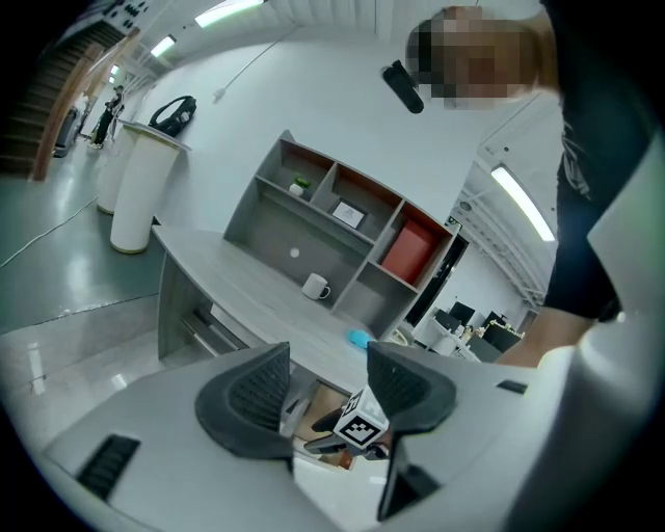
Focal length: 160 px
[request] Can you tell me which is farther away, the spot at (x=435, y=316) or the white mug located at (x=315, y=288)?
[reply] spot at (x=435, y=316)
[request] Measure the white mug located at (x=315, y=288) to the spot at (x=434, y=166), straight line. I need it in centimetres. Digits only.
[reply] 85.1
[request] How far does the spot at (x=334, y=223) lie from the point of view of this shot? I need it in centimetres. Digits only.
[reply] 67.8
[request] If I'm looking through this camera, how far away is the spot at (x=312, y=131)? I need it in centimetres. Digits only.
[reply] 69.2
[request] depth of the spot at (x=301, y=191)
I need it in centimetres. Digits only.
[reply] 64.4
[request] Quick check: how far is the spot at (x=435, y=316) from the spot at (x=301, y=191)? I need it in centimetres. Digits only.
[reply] 359.5
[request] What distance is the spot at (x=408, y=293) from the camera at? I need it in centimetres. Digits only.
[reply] 63.6
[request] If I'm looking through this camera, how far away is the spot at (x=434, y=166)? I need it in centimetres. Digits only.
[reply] 64.0
